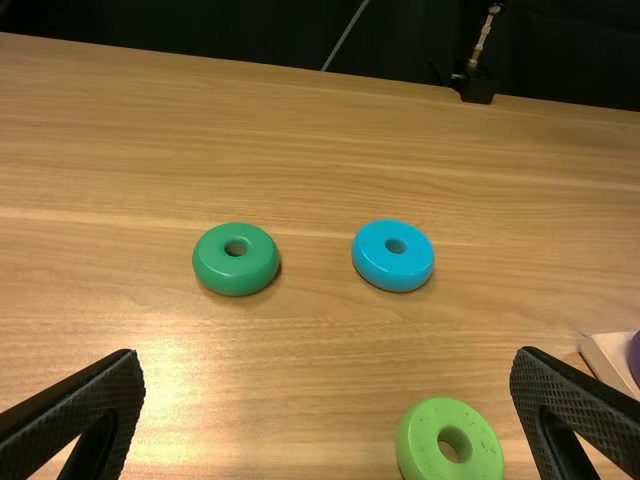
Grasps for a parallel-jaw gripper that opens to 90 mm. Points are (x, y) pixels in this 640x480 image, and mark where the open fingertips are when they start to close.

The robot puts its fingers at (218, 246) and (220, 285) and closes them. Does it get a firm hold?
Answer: No

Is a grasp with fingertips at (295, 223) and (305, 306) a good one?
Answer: No

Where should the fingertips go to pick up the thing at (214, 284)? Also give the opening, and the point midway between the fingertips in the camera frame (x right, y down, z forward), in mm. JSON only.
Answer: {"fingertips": [[177, 266], [292, 263]], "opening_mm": 78, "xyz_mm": [-60, 18, 272]}

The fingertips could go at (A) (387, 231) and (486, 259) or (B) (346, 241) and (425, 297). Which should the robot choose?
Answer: B

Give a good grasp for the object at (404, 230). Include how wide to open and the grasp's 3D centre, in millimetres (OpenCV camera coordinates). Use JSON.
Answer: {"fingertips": [[339, 242], [443, 280]], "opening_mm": 82, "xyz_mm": [50, 17, 296]}

